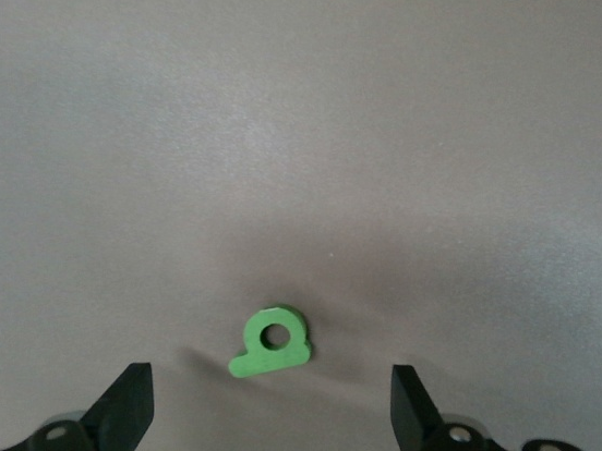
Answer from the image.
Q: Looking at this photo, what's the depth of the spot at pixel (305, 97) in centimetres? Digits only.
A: 16.2
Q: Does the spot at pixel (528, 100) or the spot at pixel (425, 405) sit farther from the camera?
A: spot at pixel (528, 100)
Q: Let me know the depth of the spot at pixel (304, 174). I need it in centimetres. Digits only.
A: 16.4
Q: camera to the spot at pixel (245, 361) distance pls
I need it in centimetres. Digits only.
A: 16.4
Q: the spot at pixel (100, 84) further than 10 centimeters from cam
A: yep
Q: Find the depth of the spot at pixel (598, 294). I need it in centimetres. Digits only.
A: 15.7
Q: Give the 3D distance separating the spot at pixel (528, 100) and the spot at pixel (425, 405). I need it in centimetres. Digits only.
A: 11.4
